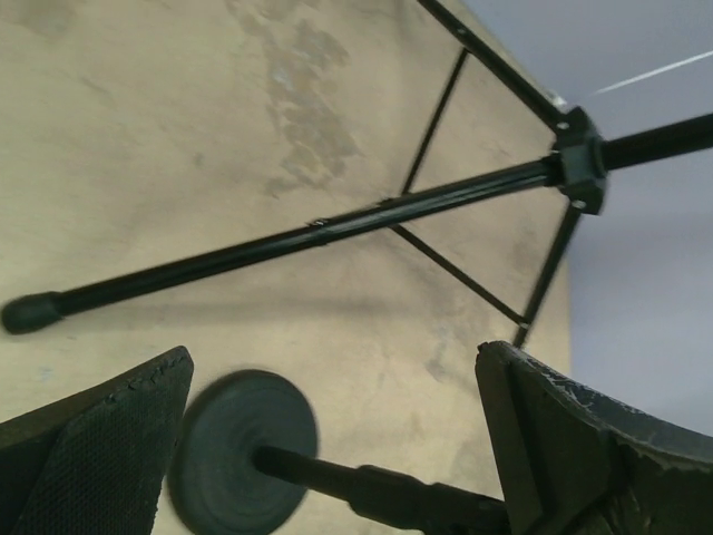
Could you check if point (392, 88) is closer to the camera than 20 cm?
no
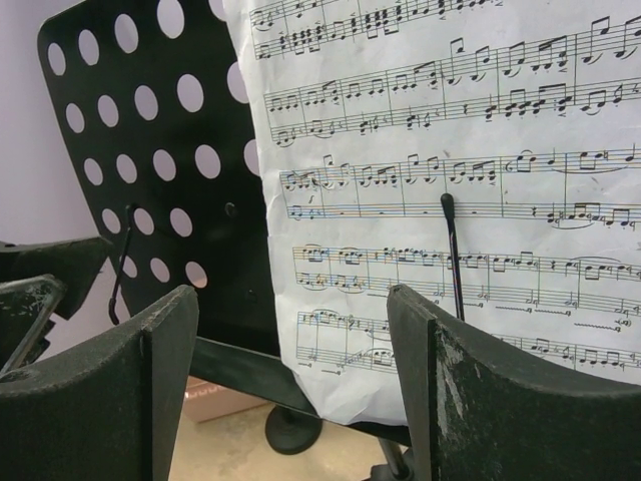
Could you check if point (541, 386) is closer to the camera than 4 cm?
no
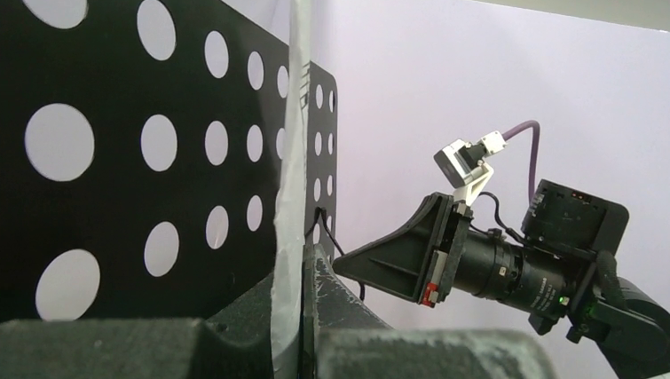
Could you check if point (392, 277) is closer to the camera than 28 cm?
no
